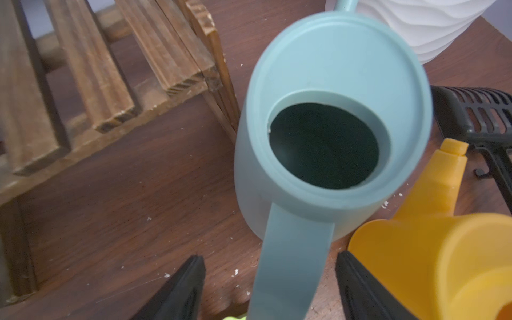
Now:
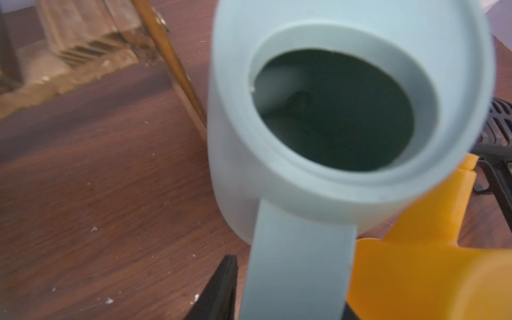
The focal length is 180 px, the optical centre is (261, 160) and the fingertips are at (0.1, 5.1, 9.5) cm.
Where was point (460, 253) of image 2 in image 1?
[449, 220]
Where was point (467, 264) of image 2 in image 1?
[451, 227]
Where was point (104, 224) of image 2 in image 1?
[156, 215]
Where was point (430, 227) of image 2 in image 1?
[431, 202]
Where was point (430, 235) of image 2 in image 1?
[431, 208]
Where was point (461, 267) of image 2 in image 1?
[447, 230]
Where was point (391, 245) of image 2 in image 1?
[400, 222]
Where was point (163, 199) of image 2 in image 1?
[202, 193]
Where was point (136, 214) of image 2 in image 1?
[181, 206]
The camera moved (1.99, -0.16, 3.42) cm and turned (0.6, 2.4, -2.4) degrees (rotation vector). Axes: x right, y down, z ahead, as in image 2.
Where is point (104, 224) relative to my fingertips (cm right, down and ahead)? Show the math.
In image 1: (156, 215)
Lens distortion: small
Corrected for the turn = (156, 215) rotated by (-0.6, -2.4, 2.4) degrees = (143, 214)
Shift in x = 143 - 104 = 39 px
Pixels from centre = 143 - 261 = -118 px
Depth = (focal length × move right - pixels from centre × move ahead) / shift = (180 × 1.99 - (-118) × 3.42) / 39 = (358.2 - (-403.56)) / 39 = 761.76 / 39 = 19.5 cm
Right of the camera ≈ -17.2 cm
Down from the camera ≈ 6.5 cm
Offset = (right, down, depth) - fingertips = (-17.2, 6.5, 19.5) - (0.1, 5.1, 9.5) = (-17.3, 1.4, 10.0) cm
Between the fingers? no
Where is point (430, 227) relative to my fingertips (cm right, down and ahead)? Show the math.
In image 1: (431, 202)
Lens distortion: small
Corrected for the turn = (431, 202) rotated by (-0.6, -2.4, 2.4) degrees = (416, 209)
Shift in y = 209 - 227 = -18 px
Pixels from centre = 209 - 160 = 49 px
Depth = (focal length × move down - pixels from centre × move ahead) / shift = (180 × (-0.16) - 49 × 3.42) / (-18) = (-28.8 - 167.58) / (-18) = -196.38 / (-18) = 10.9 cm
Right of the camera ≈ 10.3 cm
Down from the camera ≈ 3.8 cm
Offset = (right, down, depth) - fingertips = (10.3, 3.8, 10.9) - (0.1, 5.1, 9.5) = (10.2, -1.3, 1.4) cm
Between the fingers? no
